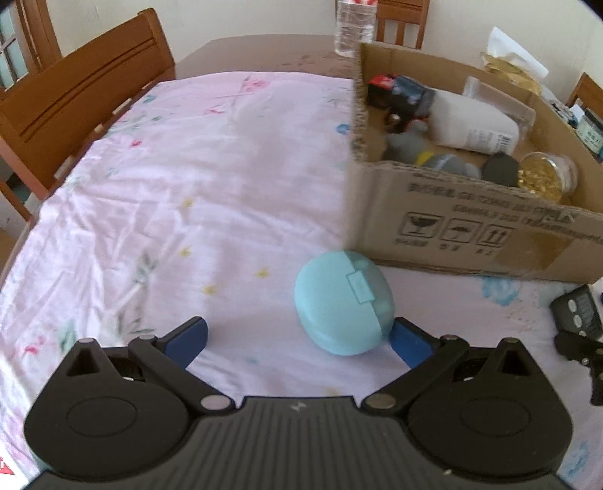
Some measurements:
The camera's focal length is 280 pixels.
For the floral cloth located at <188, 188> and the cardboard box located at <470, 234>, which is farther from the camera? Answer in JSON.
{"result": "floral cloth"}
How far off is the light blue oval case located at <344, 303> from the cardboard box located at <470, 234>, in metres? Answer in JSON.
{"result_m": 0.079}
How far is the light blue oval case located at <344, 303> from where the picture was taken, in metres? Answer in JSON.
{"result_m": 0.129}
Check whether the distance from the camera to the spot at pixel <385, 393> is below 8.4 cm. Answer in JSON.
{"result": true}
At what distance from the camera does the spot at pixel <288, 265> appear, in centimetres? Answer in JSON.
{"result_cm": 17.2}
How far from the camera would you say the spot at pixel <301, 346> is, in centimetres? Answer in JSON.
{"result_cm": 14.5}
